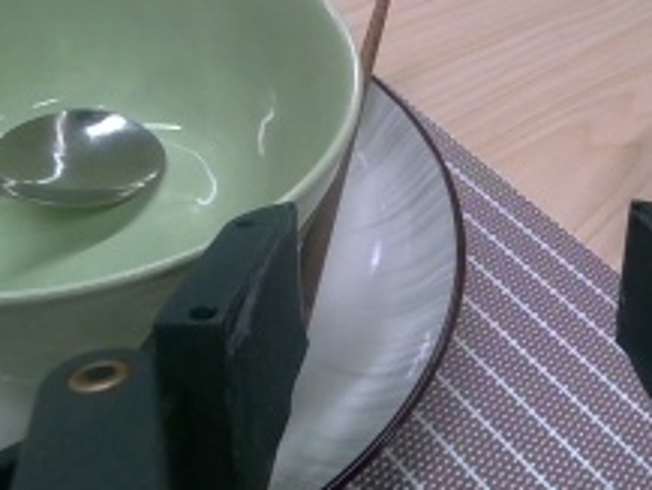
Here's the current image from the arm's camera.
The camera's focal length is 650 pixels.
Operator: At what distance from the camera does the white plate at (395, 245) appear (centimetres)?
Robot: 18.4 cm
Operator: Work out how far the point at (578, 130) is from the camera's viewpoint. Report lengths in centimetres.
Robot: 25.5 cm
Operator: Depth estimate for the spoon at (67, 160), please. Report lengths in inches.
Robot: 6.9 in
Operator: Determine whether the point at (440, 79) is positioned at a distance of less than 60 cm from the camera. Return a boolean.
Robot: True
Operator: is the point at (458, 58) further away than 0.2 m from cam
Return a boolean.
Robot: True
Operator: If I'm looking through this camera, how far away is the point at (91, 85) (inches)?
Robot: 7.6 in
